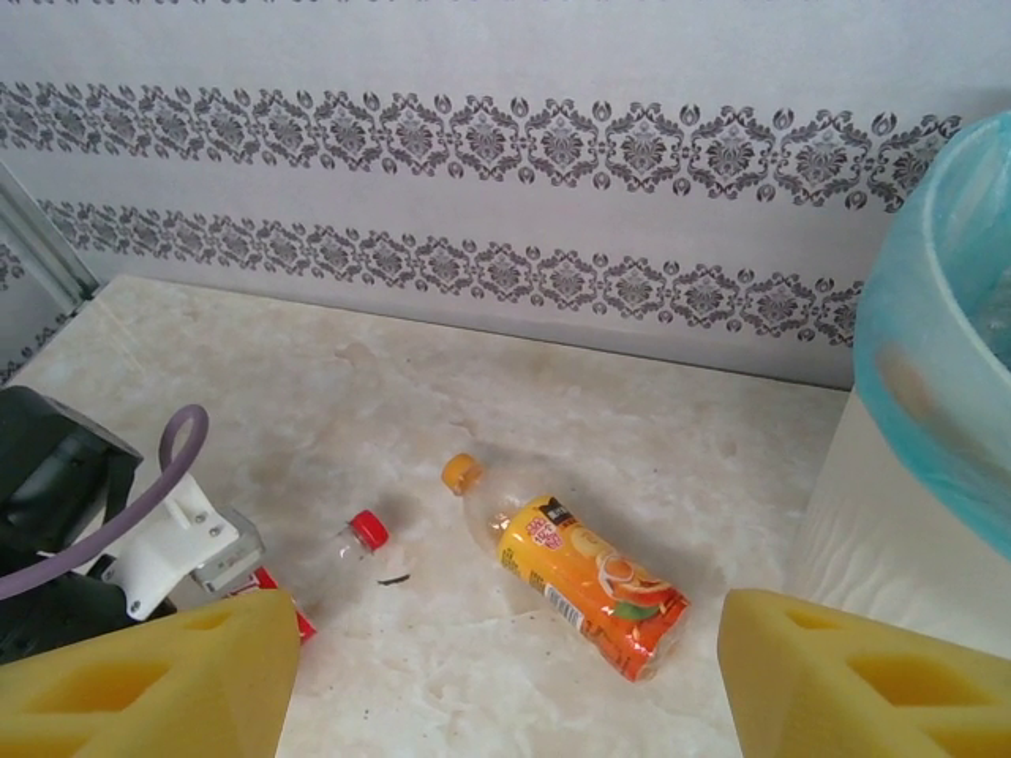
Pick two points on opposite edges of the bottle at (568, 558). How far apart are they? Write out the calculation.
Physical span ~ 20.2 cm
Edge pixels: (457, 457), (667, 648)
Apparent span = sqrt((667 - 457)**2 + (648 - 457)**2) = 284 px
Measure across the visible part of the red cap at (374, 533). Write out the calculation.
Physical span ~ 3.1 cm
Edge pixels: (356, 515), (385, 544)
Apparent span = sqrt((385 - 356)**2 + (544 - 515)**2) = 41 px
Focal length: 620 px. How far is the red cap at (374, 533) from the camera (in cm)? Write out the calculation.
Distance from the camera = focal length * physical span / apparent span = 620 * 3.1 / 41 = 46.9 cm
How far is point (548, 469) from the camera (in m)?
0.522
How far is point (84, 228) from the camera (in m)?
0.710
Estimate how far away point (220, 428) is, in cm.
59.0
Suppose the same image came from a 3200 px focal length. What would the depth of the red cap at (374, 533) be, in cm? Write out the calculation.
Distance from the camera = focal length * physical span / apparent span = 3200 * 3.1 / 41 = 242.0 cm
